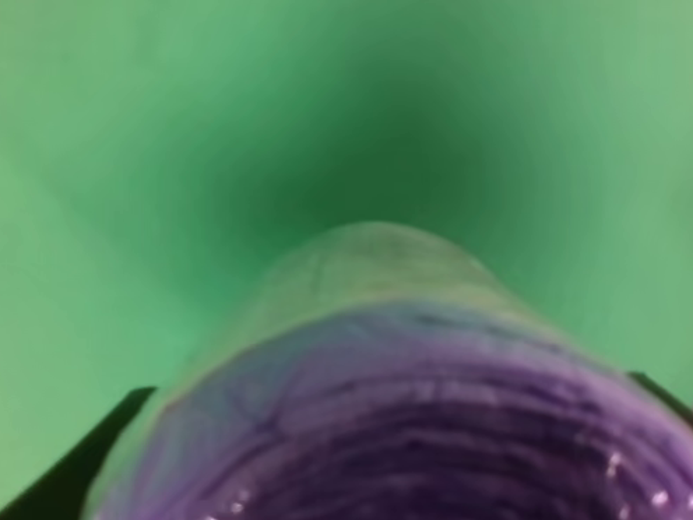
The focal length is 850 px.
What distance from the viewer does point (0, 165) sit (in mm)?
261

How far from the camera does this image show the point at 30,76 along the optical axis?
260 millimetres

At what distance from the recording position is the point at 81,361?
0.28 m

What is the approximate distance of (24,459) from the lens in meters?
0.28

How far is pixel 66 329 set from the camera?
0.902ft

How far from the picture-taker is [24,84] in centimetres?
26.0

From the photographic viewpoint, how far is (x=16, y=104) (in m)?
0.26

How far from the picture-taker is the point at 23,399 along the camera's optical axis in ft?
0.90

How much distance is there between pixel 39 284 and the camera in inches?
10.61

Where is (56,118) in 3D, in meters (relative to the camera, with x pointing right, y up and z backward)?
(-0.090, 0.044, -0.264)

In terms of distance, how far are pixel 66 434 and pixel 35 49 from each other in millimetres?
123

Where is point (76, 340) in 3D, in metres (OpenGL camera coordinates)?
(-0.087, -0.026, -0.277)

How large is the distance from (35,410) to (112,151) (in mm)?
86

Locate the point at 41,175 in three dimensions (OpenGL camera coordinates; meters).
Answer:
(-0.095, 0.026, -0.265)

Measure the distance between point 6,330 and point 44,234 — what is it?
3.2 centimetres
